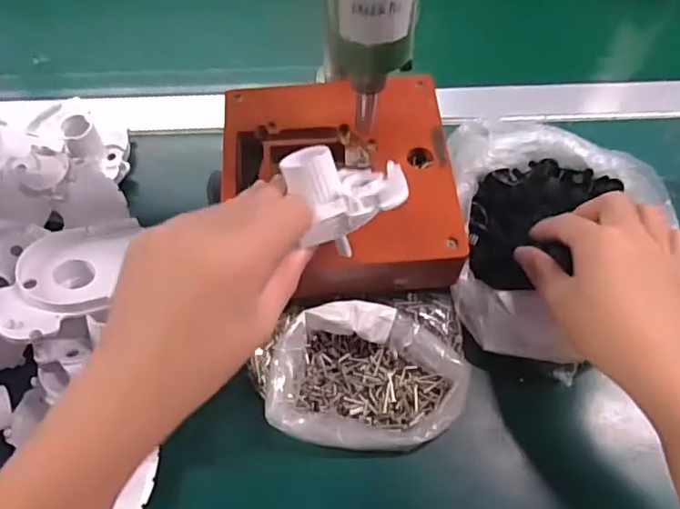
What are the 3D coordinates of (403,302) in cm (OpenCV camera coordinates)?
(4.3, 3.2, 38.9)

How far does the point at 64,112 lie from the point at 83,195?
0.10m

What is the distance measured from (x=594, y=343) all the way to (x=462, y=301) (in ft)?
0.32

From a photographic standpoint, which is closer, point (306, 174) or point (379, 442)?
point (306, 174)

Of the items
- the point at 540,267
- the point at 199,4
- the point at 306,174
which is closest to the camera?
the point at 306,174

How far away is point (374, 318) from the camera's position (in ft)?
1.20

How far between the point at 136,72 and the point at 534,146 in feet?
5.75

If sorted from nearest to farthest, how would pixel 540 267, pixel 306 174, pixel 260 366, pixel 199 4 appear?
pixel 306 174 < pixel 540 267 < pixel 260 366 < pixel 199 4

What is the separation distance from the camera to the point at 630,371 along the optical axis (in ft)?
0.95

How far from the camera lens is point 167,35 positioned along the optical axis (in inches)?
75.09

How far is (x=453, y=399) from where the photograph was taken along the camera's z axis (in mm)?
357

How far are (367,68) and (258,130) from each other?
120 millimetres

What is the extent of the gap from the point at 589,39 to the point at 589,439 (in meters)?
0.45

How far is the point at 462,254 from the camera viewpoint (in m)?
0.35

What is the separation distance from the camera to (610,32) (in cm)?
61.3

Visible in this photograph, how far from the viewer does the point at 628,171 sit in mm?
424

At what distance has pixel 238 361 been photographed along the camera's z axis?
25.9cm

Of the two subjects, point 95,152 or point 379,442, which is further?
point 95,152

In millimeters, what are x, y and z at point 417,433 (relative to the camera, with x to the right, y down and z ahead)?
(47, 109, 351)

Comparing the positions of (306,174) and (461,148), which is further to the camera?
(461,148)

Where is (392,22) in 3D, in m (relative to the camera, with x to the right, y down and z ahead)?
(0.024, -0.105, 0.258)

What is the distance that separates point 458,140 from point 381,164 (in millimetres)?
77

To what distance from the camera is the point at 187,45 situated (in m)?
1.96
